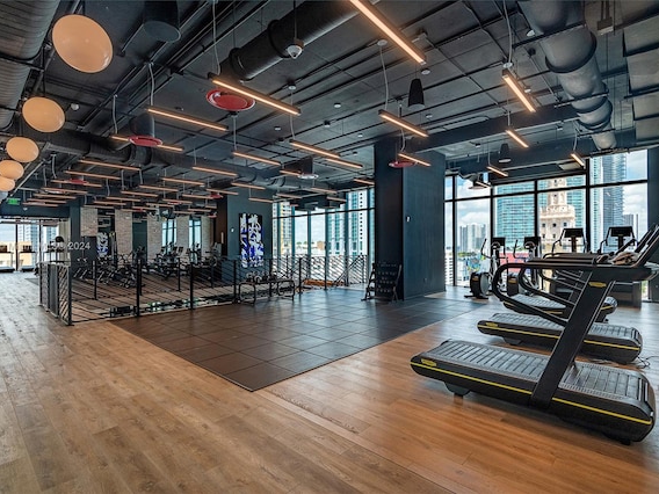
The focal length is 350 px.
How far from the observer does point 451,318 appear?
6908mm

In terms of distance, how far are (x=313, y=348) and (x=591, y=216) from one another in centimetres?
926

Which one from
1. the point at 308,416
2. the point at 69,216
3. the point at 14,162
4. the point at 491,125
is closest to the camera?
the point at 308,416

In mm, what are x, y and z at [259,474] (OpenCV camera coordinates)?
(-432, 1394, 2144)

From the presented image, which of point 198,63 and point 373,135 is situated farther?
point 373,135

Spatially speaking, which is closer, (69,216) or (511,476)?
(511,476)

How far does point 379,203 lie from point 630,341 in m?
6.32

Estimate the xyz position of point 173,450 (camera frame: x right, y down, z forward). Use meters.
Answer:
(-1.07, 1.39, 2.37)

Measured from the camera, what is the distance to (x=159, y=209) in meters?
18.0

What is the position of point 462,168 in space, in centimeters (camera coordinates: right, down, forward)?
(405, -240, 1104)

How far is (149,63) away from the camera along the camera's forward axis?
5201mm

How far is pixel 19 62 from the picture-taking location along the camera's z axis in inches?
139

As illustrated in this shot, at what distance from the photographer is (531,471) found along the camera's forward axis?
7.37 ft

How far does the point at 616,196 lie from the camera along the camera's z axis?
31.5 ft

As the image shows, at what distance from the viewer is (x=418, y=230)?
32.4 feet

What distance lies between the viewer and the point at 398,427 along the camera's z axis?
2.73m

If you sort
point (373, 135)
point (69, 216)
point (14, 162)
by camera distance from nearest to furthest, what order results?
point (14, 162) → point (373, 135) → point (69, 216)

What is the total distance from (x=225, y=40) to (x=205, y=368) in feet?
14.3

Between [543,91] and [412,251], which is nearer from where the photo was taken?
[543,91]

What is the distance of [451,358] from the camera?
134 inches

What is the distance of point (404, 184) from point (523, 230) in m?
4.76

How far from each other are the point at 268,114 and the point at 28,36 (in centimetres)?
491

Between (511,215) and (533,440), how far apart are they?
10.2 m
